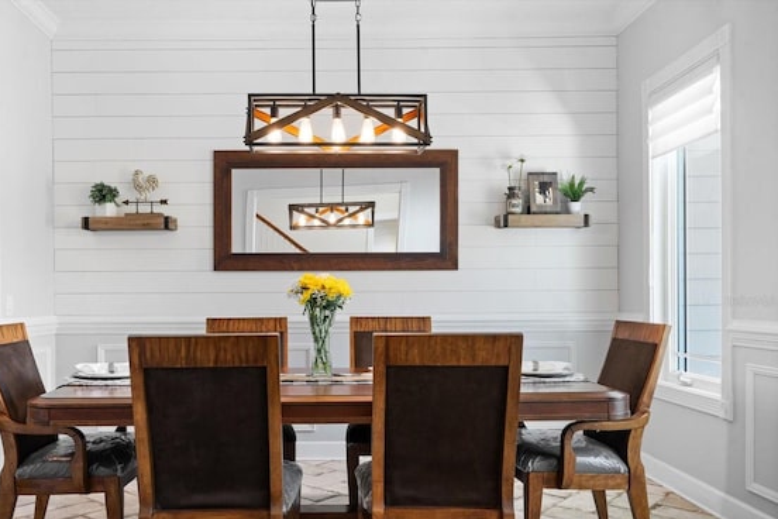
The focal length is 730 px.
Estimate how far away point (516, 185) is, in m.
4.69
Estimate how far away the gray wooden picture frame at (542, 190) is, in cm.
471.5
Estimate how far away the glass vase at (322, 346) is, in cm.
303.5
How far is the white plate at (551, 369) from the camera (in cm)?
293.0
